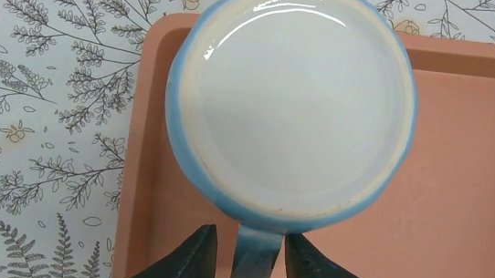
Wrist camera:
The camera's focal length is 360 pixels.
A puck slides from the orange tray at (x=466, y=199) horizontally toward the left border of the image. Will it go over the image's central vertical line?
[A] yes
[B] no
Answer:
[A] yes
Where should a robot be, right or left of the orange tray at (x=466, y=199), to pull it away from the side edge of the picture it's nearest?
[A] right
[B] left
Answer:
[B] left
